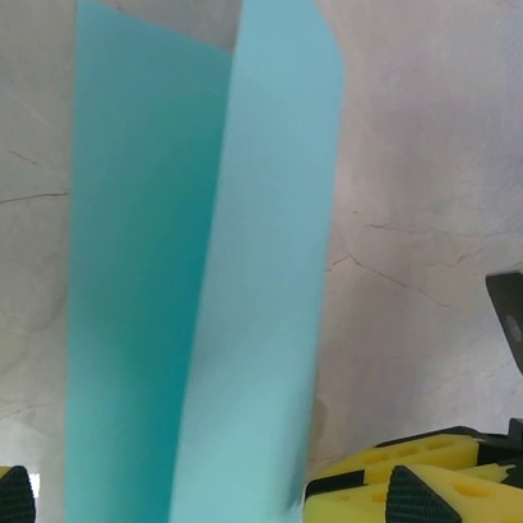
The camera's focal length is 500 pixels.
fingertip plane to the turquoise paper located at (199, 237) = 7.9 centimeters
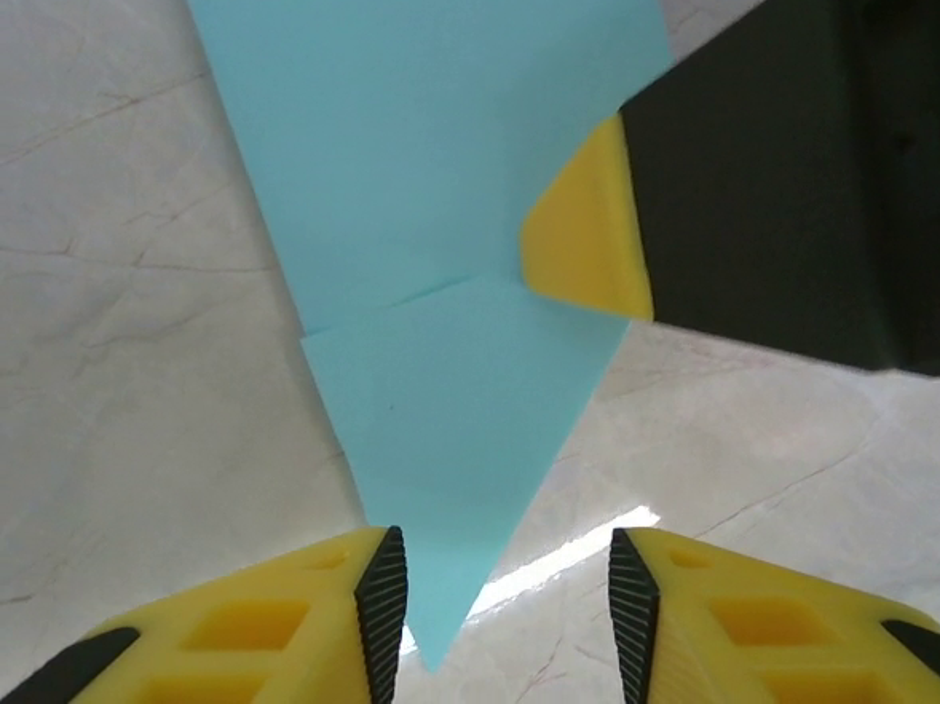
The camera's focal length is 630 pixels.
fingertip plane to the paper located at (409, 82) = 11.5 centimeters
